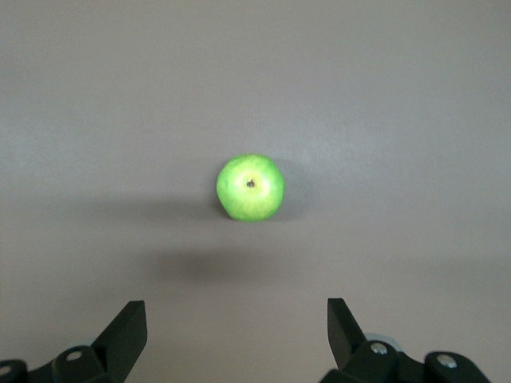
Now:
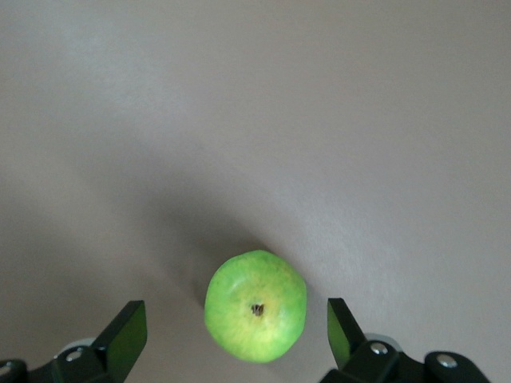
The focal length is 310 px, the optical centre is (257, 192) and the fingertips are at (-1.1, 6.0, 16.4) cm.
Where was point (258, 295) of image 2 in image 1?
[248, 176]
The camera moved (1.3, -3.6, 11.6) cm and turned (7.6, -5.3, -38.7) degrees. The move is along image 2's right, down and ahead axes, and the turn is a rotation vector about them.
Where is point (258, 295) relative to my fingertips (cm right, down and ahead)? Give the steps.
Match in image 1: (248, 176)
Lens distortion: small
Without the rotation = (248, 176) rotated by (-7.6, 5.3, 38.7) degrees = (273, 221)
Disparity in y = 221 - 295 = -74 px
Pixels from centre = 221 - 192 = 29 px
Depth = (focal length * move down - pixels from centre * move ahead) / disparity = (310 * (-3.6) - 29 * 11.6) / (-74) = (-1116 - 336.4) / (-74) = -1452.4 / (-74) = 19.6 cm
Right of the camera = (x - centre x) * depth / focal length = (258 - 257) * 19.6 / 310 = 0.1 cm
Down from the camera = (y - centre y) * depth / focal length = (295 - 192) * 19.6 / 310 = 6.5 cm
From the fingertips = (right, down, depth) - fingertips = (0.1, 6.5, 19.6) - (-1.1, 6.0, 16.4) = (1.2, 0.5, 3.2) cm
Would the fingertips close on that exact spot? no
